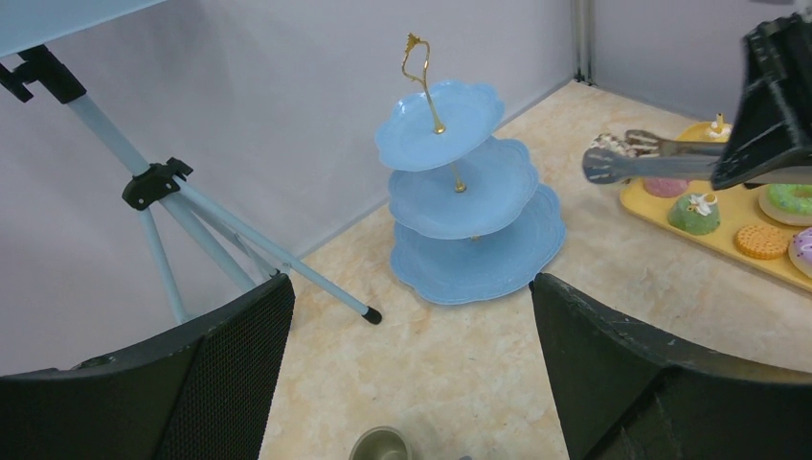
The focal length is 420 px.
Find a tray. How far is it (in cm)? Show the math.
Pixel: (446, 215)
Opposite edges: (396, 219), (536, 169)
Apparent span = √((536 - 396)² + (219 - 169)²) = 149 px
Real span ≈ 19.1 cm
Distance from the camera = focal length · real span / apparent span = 420 · 19.1 / 149 = 53.8 cm
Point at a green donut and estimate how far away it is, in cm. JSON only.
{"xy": [787, 195], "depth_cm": 48.0}
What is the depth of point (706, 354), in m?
0.078
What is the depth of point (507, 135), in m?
0.782
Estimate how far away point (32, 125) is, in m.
0.484
